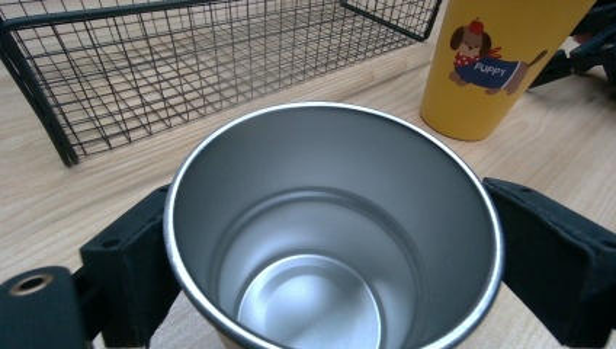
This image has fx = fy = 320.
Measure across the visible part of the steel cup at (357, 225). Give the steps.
Physical size ≈ 7.0 cm
Opposite edges: (164, 225), (500, 225)
Size in pixels = 500 − 164 = 336 px
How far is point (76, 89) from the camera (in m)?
0.24
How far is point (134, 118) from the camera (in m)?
0.22
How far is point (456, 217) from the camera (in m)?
0.08
